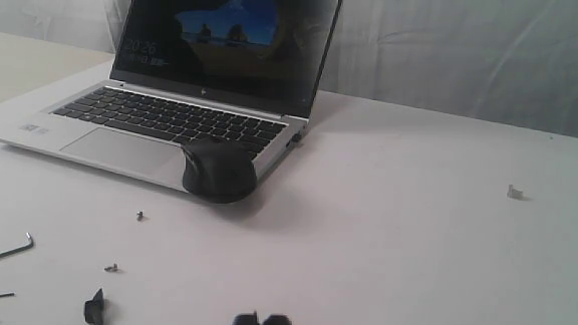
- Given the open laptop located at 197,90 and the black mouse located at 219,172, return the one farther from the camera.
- The open laptop sits farther back.
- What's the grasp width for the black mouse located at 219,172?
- 6.7 centimetres
